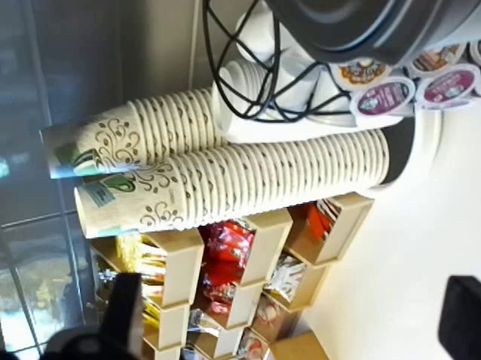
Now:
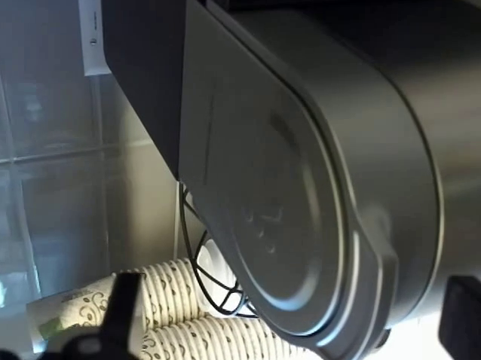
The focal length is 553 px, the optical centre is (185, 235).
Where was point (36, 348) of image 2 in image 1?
[53, 172]
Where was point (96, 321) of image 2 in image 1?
[113, 146]
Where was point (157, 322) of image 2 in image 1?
[173, 150]
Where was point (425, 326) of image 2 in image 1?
[444, 155]
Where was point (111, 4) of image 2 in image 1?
out of view
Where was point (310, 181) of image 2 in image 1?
out of view
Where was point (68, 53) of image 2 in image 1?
out of view
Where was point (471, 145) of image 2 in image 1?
out of view
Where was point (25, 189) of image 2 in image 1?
[35, 6]
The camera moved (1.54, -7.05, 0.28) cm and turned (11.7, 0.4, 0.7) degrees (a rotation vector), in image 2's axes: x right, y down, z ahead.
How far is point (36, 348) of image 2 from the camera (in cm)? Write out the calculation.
Same point in image 1: (53, 172)
Lens distortion: small
Corrected for the turn = (53, 172) rotated by (-11.7, -0.4, -0.7) degrees = (49, 287)
Disparity in y = 287 − 348 = -61 px
Pixels from centre = 287 − 235 = 52 px
Depth = (focal length × move down − pixels from centre × move ahead) / disparity = (553 × (-7.05) − 52 × 0.28) / (-61) = (-3898.65 − 14.56) / (-61) = -3913.21 / (-61) = 64.2 cm
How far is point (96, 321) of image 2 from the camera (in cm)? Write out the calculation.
Same point in image 1: (113, 146)
Lens distortion: small
Corrected for the turn = (113, 146) rotated by (-11.7, -0.4, -0.7) degrees = (110, 261)
Disparity in y = 261 − 321 = -60 px
Pixels from centre = 261 − 235 = 26 px
Depth = (focal length × move down − pixels from centre × move ahead) / disparity = (553 × (-7.05) − 26 × 0.28) / (-60) = (-3898.65 − 7.28) / (-60) = -3905.93 / (-60) = 65.1 cm
